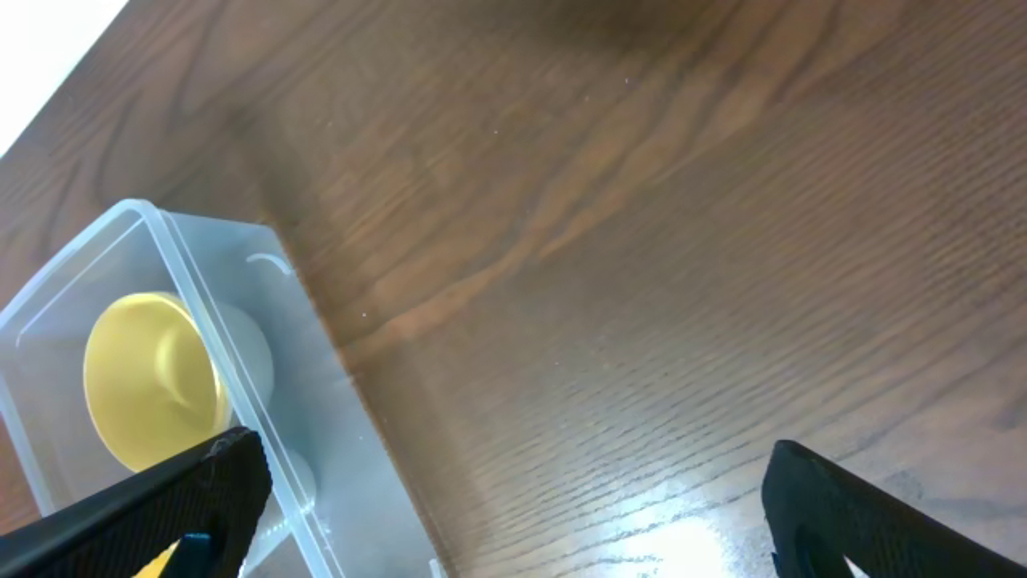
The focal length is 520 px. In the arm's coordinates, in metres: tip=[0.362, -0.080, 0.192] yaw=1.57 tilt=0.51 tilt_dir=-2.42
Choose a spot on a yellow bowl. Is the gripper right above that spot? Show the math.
Yellow bowl: pixel (158, 403)
Where the gripper would land: (637, 333)
Gap right in the image ≈ -0.313 m
Gap up in the image ≈ -0.061 m
Image right, in the arm's axes = (cos(yaw), sin(yaw)) = (cos(1.57), sin(1.57)) = (0.001, 1.000)
Image up, in the arm's axes = (-sin(yaw), cos(yaw)) = (-1.000, 0.001)
Move = gap right × image right + gap up × image up = -0.313 × (0.001, 1.000) + (-0.061) × (-1.000, 0.001) = (0.061, -0.313) m
New position = tip + move = (0.362, -0.080) + (0.061, -0.313) = (0.423, -0.393) m
Length of the move = √(0.061² + (-0.313)²) = 0.319 m
Lined up (within 0.02 m)? 0.319 ≥ 0.02, so no
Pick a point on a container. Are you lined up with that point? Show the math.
Container: pixel (350, 535)
Where the gripper would land: (637, 333)
Gap right in the image ≈ -0.192 m
Gap up in the image ≈ -0.153 m
Image right, in the arm's axes = (cos(yaw), sin(yaw)) = (cos(1.57), sin(1.57)) = (0.001, 1.000)
Image up, in the arm's axes = (-sin(yaw), cos(yaw)) = (-1.000, 0.001)
Move = gap right × image right + gap up × image up = -0.192 × (0.001, 1.000) + (-0.153) × (-1.000, 0.001) = (0.153, -0.192) m
New position = tip + move = (0.362, -0.080) + (0.153, -0.192) = (0.515, -0.272) m
Length of the move = √(0.153² + (-0.192)²) = 0.246 m
Lined up (within 0.02 m)? 0.246 ≥ 0.02, so no
